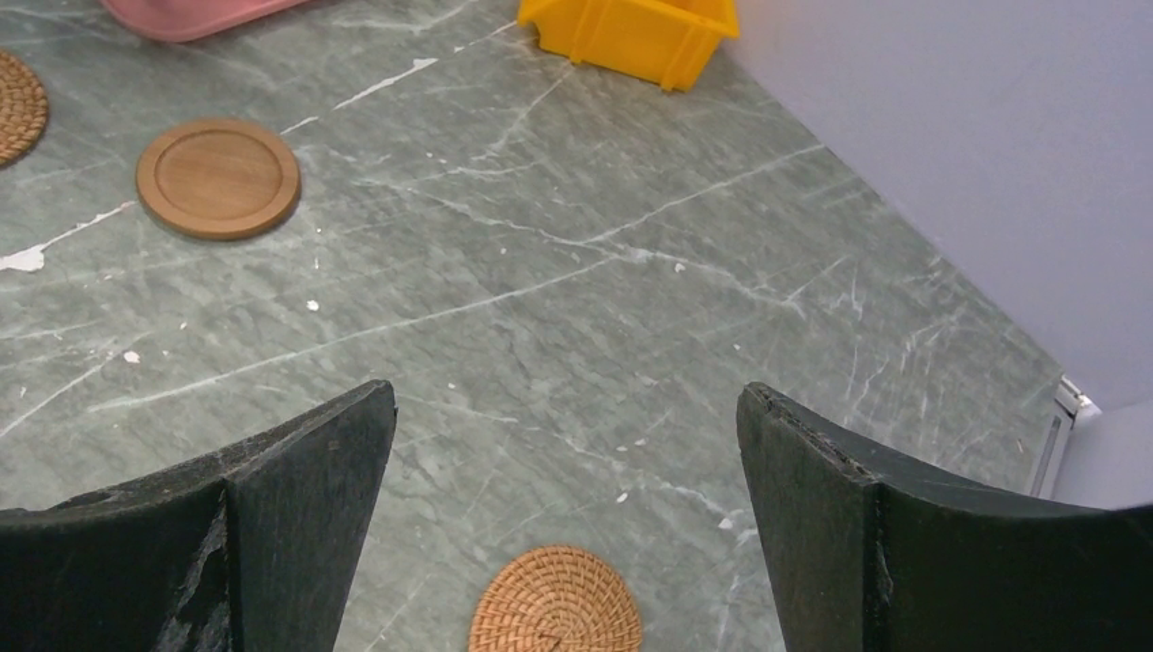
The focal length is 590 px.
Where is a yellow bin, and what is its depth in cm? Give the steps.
Pixel: (650, 40)
Edges: (540, 45), (717, 45)
Span in the image = 717 - 540 = 177 px
True span ≈ 15.2 cm
Distance from the camera = focal length * true span / span in the image = 590 * 15.2 / 177 = 50.7 cm
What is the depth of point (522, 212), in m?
0.441
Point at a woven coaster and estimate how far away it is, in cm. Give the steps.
Pixel: (558, 607)
Edges: (482, 599), (631, 599)
Span in the image = 631 - 482 = 149 px
True span ≈ 8.8 cm
Distance from the camera = focal length * true span / span in the image = 590 * 8.8 / 149 = 34.8 cm
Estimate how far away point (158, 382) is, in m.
0.316
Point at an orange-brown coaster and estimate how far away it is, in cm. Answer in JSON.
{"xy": [218, 170], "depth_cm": 37.0}
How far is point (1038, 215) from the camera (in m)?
0.517
